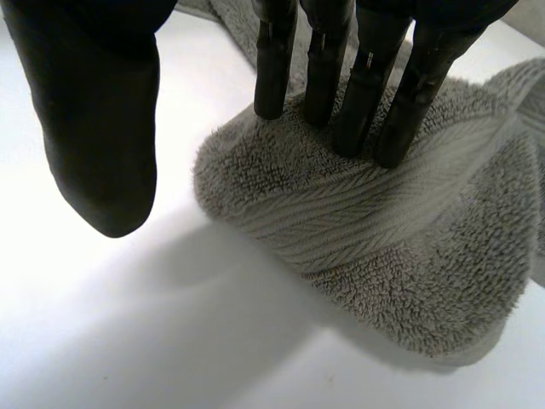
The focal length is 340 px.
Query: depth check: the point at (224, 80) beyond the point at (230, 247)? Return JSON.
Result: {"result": true}
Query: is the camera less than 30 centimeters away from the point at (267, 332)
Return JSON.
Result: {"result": true}
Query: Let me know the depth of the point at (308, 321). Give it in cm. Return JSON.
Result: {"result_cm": 23.0}
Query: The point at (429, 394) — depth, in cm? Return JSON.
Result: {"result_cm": 22.1}
